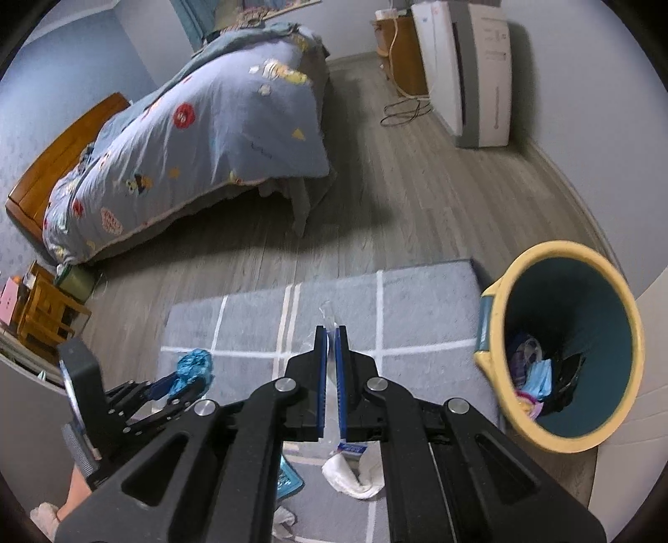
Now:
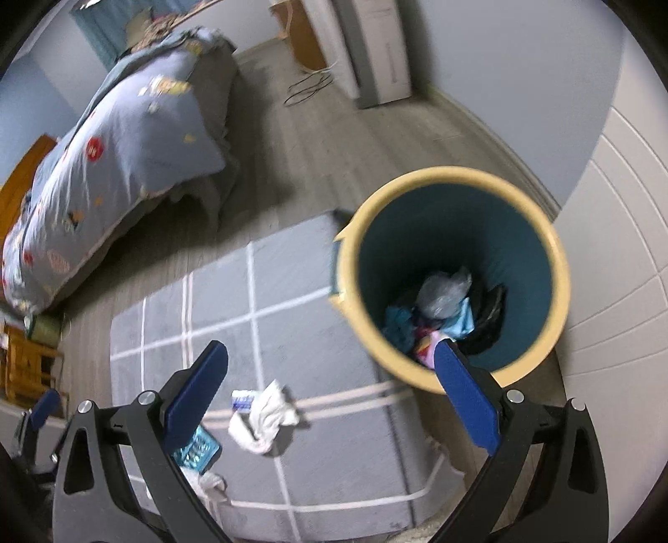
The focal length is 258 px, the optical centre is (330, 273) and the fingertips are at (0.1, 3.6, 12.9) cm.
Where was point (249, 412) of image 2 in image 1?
[358, 456]
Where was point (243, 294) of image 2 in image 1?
[368, 325]
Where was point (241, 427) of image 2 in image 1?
[343, 469]
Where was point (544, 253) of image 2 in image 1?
[630, 337]
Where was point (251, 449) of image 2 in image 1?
[350, 493]
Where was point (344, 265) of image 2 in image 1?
[496, 322]
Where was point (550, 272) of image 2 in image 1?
[632, 355]
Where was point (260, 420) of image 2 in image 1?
[373, 467]
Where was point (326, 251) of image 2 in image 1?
[468, 300]
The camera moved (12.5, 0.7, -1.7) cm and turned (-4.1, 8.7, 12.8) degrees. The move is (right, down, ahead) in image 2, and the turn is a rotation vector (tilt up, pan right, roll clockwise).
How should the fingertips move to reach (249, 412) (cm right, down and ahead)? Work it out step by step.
Match in image 1: (358, 456)
Lens distortion: too large to triangulate
Depth by eye ~ 25.1 cm
Right of the camera ~ -9.2 cm
Down from the camera ~ 15.7 cm
From the fingertips = (right, down, depth) - fingertips = (-9.2, 15.7, 25.1) - (0.1, 3.6, 12.9) = (-9.3, 12.1, 12.2) cm
Between the fingers? no
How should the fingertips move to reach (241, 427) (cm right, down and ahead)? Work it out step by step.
Match in image 1: (343, 469)
Lens distortion: too large to triangulate
Depth by eye ~ 23.8 cm
Right of the camera ~ -9.8 cm
Down from the camera ~ 17.1 cm
From the fingertips = (right, down, depth) - fingertips = (-9.8, 17.1, 23.8) - (0.1, 3.6, 12.9) = (-9.9, 13.5, 10.9) cm
Between the fingers? no
